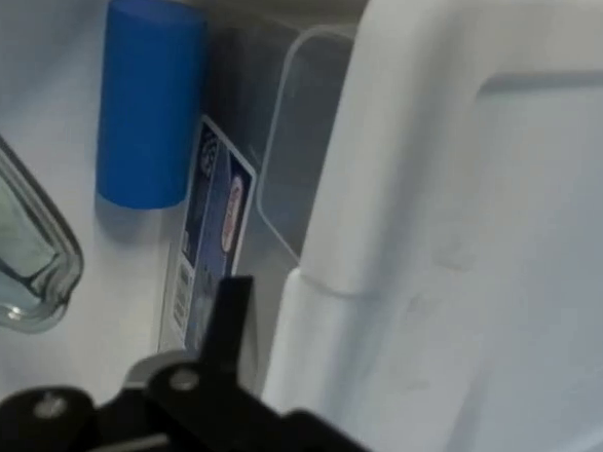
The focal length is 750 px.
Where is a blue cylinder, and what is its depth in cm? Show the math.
Position in the image: (152, 28)
Opposite edges: (101, 100), (199, 107)
Size in the image = √((199 − 101)² + (107 − 100)²) = 98 px
Real size ≈ 3.0 cm
Distance = focal length × real size / size in the image = 750 × 3.0 / 98 = 23.0 cm
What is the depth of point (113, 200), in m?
0.245
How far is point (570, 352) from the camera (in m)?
0.251
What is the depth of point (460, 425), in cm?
22.6
